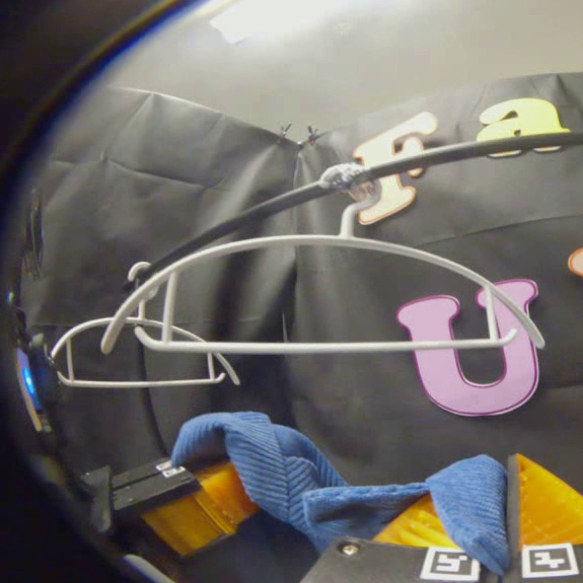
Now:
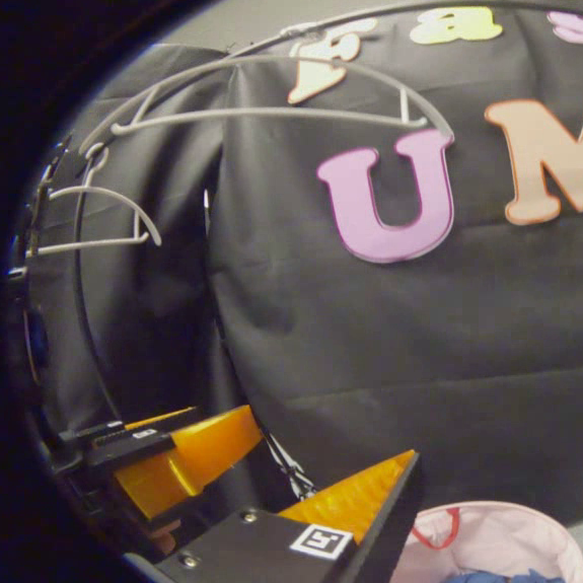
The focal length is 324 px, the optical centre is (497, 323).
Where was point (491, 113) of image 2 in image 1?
[574, 261]
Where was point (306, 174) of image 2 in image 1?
[386, 311]
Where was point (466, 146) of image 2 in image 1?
[550, 300]
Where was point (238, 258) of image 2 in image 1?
[319, 390]
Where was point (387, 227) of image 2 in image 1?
[471, 383]
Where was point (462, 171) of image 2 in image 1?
[546, 328]
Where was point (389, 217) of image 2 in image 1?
[473, 373]
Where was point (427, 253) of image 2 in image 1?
[511, 412]
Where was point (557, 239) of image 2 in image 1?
out of view
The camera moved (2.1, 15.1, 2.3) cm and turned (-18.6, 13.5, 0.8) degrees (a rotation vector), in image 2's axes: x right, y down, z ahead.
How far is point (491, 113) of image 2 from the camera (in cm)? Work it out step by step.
Same point in image 1: (574, 261)
Lens distortion: too large to triangulate
Depth by eye: about 54.8 cm
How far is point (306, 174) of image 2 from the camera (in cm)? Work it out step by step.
Same point in image 1: (386, 311)
Lens distortion: too large to triangulate
Depth by eye: about 58.2 cm
